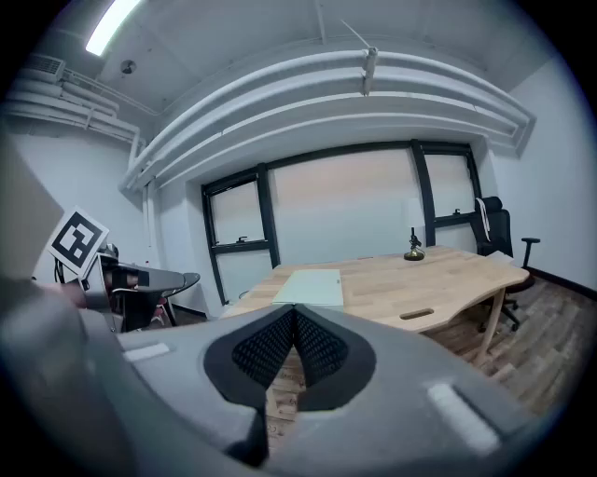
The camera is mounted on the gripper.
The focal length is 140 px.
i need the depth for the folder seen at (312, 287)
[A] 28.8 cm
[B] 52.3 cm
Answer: B
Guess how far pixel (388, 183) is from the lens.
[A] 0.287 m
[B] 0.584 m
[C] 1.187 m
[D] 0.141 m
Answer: C
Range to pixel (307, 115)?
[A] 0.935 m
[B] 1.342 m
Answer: A
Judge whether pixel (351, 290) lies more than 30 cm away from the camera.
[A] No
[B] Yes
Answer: B
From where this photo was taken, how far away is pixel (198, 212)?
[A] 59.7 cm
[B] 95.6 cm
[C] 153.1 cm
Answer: C
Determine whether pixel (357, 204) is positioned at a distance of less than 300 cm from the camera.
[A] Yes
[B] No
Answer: A
